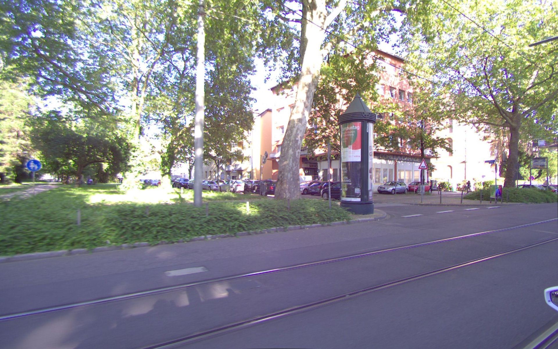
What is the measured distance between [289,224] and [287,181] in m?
2.85

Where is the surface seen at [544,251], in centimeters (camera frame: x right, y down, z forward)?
(561, 154, 609)

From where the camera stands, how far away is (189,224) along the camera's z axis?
8.02m

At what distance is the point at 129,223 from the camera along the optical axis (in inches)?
286

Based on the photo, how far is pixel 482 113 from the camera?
27.7 metres

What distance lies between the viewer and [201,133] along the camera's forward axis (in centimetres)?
998

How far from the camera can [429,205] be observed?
17.0m

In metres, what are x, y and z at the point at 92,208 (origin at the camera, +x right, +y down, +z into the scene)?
(-5.64, 0.92, 8.55)

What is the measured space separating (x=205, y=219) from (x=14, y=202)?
515 centimetres

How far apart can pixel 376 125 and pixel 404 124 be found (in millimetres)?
10616

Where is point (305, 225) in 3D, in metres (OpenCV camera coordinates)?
(0.83, 1.58, 9.71)

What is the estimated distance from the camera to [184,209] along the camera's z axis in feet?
28.3

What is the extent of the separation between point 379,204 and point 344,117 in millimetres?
7254

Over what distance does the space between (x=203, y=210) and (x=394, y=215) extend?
8277 millimetres

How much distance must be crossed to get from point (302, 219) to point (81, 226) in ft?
20.7

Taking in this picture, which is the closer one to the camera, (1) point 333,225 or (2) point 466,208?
(1) point 333,225

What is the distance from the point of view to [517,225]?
9.66m

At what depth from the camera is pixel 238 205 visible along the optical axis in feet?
32.3

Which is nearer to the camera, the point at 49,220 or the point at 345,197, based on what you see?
the point at 49,220

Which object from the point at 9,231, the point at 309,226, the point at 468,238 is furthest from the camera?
the point at 309,226

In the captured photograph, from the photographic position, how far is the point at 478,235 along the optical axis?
7.98 metres

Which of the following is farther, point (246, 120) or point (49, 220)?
point (246, 120)

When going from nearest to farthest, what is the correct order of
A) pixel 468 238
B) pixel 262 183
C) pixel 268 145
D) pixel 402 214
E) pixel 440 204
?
1. pixel 468 238
2. pixel 402 214
3. pixel 440 204
4. pixel 262 183
5. pixel 268 145
